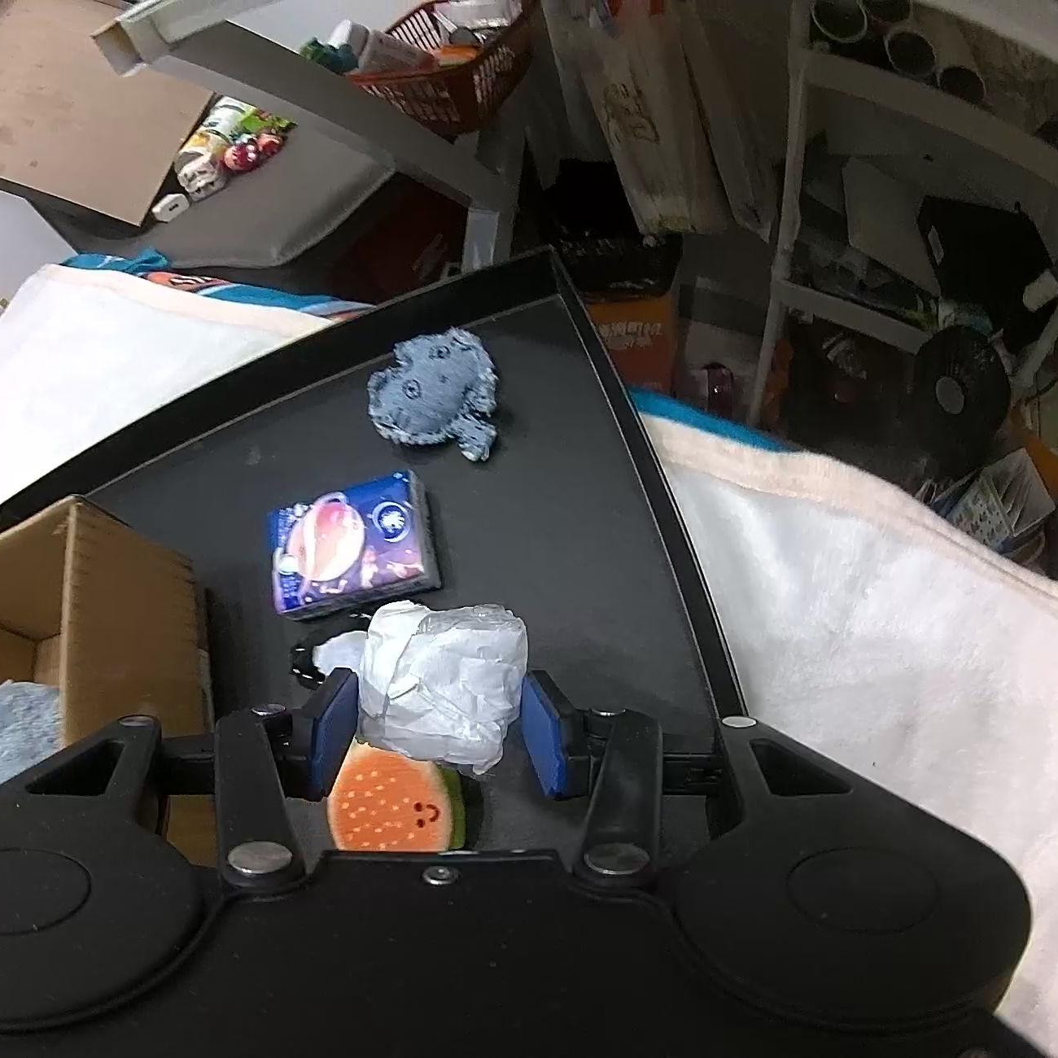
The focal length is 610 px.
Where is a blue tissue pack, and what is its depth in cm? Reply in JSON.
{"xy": [353, 545], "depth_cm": 24.2}
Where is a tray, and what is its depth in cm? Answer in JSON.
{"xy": [566, 531], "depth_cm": 23.8}
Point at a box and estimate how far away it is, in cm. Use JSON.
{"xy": [68, 601], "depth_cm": 18.9}
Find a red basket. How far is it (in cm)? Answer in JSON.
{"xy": [453, 101], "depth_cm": 38.9}
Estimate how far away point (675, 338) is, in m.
0.624
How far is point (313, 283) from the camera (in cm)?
44.5
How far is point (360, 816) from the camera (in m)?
0.192
